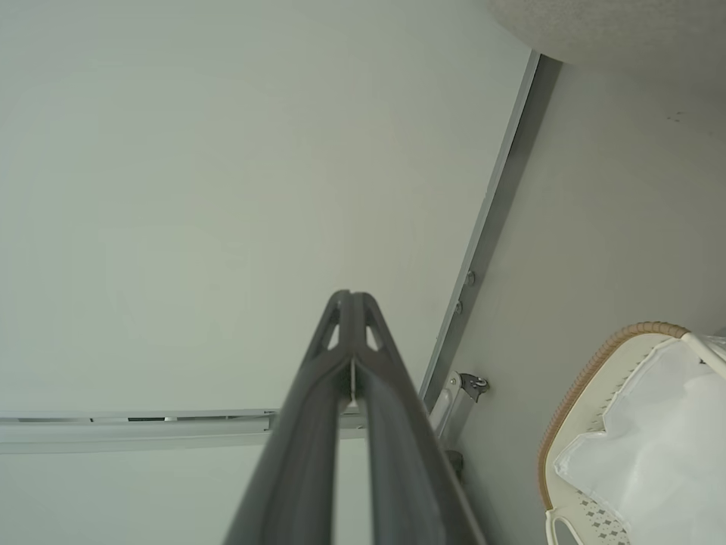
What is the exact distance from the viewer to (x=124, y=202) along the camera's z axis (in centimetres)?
64.7

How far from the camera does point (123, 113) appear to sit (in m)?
0.58

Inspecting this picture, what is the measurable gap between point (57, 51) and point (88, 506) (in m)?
0.83

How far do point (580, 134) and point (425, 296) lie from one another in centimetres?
43.9

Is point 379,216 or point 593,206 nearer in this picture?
point 593,206

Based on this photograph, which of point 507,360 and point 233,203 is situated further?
point 507,360

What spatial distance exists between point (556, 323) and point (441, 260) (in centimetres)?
26.2

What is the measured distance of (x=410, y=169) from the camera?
72.1 centimetres

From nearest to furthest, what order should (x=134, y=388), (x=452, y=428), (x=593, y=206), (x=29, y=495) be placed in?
(x=593, y=206)
(x=29, y=495)
(x=134, y=388)
(x=452, y=428)

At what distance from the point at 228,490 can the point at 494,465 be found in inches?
22.98

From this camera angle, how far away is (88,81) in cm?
54.6

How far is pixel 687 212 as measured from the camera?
47.5 centimetres

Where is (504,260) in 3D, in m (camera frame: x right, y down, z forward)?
(0.311, -0.025, 0.838)

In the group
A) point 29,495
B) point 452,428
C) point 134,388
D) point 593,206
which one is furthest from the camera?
point 452,428

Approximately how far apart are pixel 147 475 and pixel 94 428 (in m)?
0.20

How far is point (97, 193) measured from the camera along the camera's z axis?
2.062 ft

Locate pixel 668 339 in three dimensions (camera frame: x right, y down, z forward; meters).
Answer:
(0.303, 0.067, 0.379)

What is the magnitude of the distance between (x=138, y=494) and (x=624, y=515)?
2.778 ft

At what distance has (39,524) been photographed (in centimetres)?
64.6

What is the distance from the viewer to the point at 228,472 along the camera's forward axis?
792 mm

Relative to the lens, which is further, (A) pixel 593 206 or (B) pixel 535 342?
(B) pixel 535 342

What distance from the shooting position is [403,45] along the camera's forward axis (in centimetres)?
60.9

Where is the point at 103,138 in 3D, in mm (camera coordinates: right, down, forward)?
(-438, -227, 590)
